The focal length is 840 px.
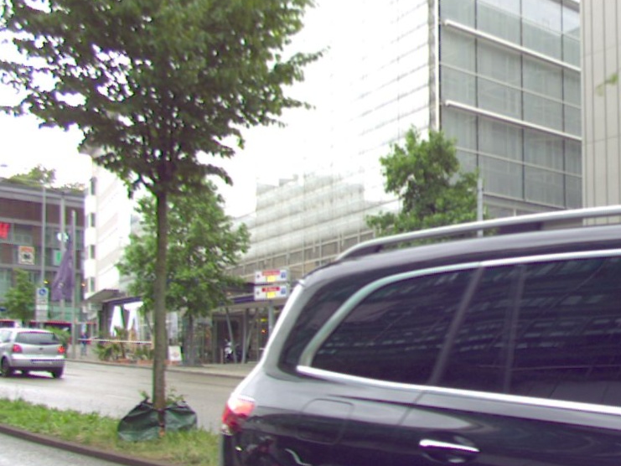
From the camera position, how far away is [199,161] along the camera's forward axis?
433 inches

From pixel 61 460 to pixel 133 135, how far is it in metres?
3.90

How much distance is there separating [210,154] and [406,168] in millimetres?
13854

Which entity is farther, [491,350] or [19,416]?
[19,416]

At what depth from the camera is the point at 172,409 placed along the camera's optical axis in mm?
10534

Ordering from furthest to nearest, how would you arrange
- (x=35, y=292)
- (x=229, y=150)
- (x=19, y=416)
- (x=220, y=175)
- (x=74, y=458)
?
1. (x=35, y=292)
2. (x=19, y=416)
3. (x=229, y=150)
4. (x=220, y=175)
5. (x=74, y=458)

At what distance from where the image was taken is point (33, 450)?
34.8ft

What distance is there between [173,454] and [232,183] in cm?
362

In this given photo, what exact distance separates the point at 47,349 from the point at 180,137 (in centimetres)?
1736

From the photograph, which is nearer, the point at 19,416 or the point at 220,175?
the point at 220,175

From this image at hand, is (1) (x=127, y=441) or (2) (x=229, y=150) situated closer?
(1) (x=127, y=441)

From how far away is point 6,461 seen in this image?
9789mm

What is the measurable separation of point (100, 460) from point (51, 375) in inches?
704

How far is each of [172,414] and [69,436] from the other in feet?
4.53

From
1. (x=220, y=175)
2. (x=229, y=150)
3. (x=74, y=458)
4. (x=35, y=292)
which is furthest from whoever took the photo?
(x=35, y=292)

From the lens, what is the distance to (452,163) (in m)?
24.7

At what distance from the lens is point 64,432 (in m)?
11.4

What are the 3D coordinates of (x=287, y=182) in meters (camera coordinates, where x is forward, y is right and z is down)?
(48.33, -1.11, -2.69)

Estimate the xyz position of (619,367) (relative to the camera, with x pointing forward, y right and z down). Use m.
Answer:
(2.18, 0.85, 0.36)

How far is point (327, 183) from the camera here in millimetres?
42885

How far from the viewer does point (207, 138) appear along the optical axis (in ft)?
35.4

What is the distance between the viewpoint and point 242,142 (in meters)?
12.5

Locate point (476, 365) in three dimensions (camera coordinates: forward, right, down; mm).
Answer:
(2542, 511, 398)
